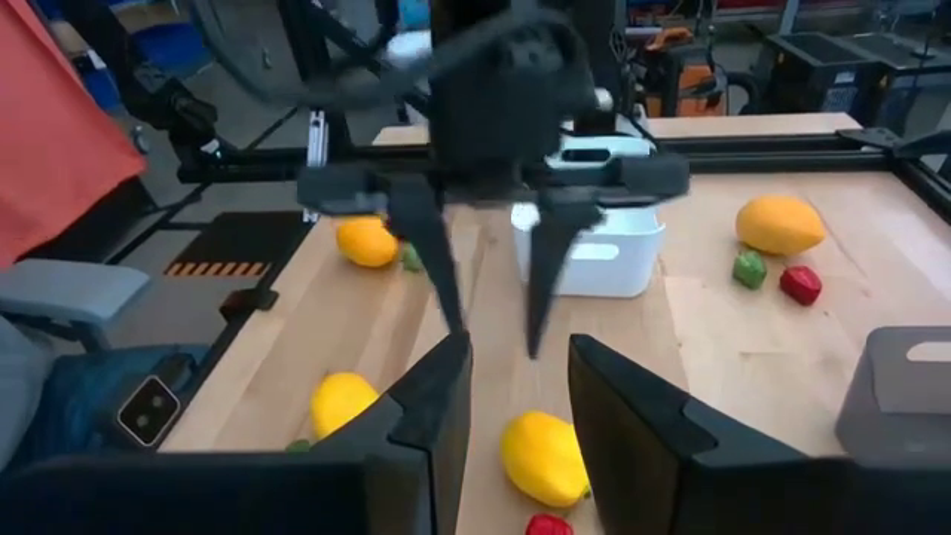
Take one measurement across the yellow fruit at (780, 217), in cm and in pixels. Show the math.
True size ≈ 5.8 cm
Opposite edges: (780, 196), (780, 254)
Apparent size = 254 - 196 = 58 px
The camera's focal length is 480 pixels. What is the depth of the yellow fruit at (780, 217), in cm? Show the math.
Depth = focal length × true size / apparent size = 480 × 5.8 / 58 = 48.0 cm
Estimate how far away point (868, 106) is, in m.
1.885
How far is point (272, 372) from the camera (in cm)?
43.6
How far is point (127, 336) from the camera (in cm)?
173.6
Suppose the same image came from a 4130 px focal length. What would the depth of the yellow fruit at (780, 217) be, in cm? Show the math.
Depth = focal length × true size / apparent size = 4130 × 5.8 / 58 = 413.0 cm
